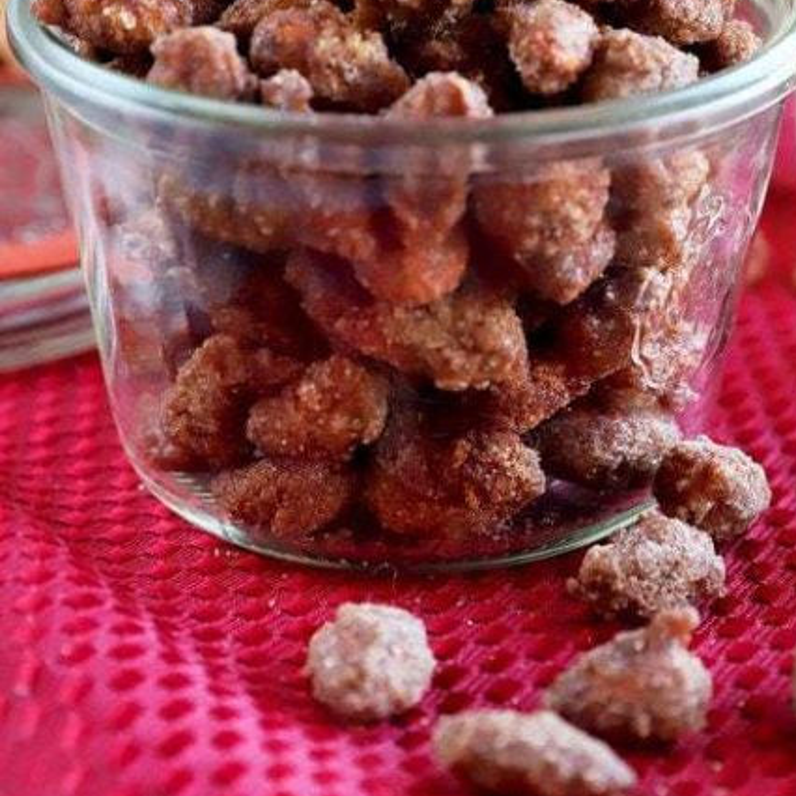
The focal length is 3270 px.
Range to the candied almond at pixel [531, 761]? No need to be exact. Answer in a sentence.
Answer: From where the picture was taken, the candied almond at pixel [531, 761] is about 40 cm away.
